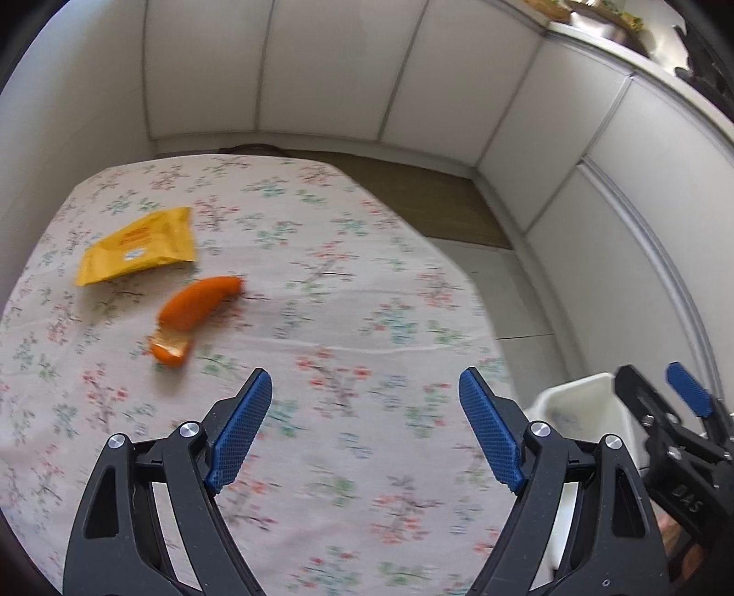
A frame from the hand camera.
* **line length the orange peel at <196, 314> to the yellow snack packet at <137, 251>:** 9.6 centimetres.
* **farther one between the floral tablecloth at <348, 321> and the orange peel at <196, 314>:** The floral tablecloth.
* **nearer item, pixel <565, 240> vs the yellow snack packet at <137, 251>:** The yellow snack packet at <137, 251>.
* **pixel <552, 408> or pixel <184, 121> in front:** Pixel <552, 408>.
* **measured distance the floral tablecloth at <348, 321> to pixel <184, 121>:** 89.6 centimetres.
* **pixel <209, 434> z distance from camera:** 6.7 centimetres.
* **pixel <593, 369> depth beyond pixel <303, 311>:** 27.1 centimetres.
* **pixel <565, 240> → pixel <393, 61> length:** 68.8 centimetres.
